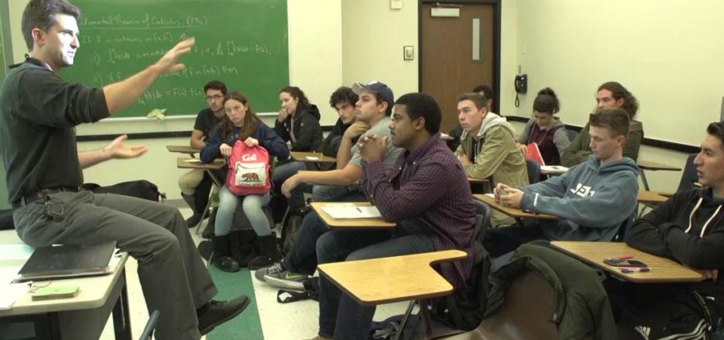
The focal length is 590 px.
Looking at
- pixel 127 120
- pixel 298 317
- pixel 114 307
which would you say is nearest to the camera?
pixel 114 307

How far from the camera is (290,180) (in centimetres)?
318

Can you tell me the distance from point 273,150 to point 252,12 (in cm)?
222

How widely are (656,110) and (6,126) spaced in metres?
4.57

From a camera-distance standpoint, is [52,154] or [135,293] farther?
[135,293]

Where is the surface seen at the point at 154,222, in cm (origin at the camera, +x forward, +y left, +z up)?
(249, 87, -22)

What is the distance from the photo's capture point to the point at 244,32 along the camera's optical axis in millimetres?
5942

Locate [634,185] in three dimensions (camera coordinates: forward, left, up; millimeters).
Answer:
(2612, -1196, -70)

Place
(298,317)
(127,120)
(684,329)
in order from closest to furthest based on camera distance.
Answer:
(684,329), (298,317), (127,120)

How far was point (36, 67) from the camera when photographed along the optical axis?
6.76 feet

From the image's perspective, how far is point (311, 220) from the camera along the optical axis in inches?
130

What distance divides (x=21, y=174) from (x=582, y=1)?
5196 mm

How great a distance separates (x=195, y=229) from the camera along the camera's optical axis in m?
5.10

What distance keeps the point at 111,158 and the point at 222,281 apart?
69.9 inches

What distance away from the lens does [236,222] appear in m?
4.18

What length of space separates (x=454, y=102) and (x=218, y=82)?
3.11m

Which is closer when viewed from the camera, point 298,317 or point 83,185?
point 83,185

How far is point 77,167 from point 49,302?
0.84 meters

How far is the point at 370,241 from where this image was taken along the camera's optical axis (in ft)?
9.30

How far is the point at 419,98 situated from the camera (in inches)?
102

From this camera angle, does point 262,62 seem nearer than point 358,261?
No

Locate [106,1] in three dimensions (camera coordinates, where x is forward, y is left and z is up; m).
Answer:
(5.61, 2.42, 1.60)

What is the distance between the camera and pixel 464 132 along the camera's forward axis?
4.35 meters
